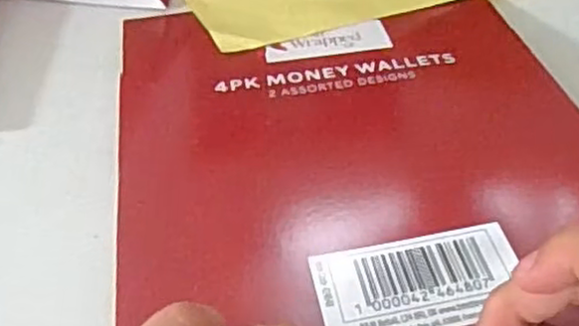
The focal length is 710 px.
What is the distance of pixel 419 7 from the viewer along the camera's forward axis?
369 mm

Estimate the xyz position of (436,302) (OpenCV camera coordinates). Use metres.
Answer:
(0.048, 0.045, 0.226)

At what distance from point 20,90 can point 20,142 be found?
2.9 centimetres

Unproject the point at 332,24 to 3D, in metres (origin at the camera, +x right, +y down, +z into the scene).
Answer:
(0.022, -0.070, 0.357)

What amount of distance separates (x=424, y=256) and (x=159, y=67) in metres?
0.162

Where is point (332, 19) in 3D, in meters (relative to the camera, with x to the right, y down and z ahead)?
(0.022, -0.074, 0.361)

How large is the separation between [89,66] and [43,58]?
22 mm

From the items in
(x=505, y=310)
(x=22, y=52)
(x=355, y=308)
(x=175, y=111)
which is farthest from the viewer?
(x=22, y=52)

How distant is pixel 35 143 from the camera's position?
1.083ft

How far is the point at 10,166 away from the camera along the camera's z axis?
12.70 inches

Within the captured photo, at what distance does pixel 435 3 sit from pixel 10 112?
0.711 feet

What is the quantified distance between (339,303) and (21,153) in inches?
6.80

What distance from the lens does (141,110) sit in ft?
1.029

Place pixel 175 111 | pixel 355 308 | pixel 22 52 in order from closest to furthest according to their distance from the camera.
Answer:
pixel 355 308 → pixel 175 111 → pixel 22 52

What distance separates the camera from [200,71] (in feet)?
1.085

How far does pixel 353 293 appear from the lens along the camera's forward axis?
0.232 meters

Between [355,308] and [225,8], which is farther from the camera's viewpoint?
[225,8]

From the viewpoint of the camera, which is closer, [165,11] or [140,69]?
[140,69]

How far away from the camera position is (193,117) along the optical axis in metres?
0.309

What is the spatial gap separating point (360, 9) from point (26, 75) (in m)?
0.167

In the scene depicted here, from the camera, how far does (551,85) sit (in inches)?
12.26

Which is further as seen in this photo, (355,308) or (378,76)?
(378,76)

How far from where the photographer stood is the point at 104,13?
374mm
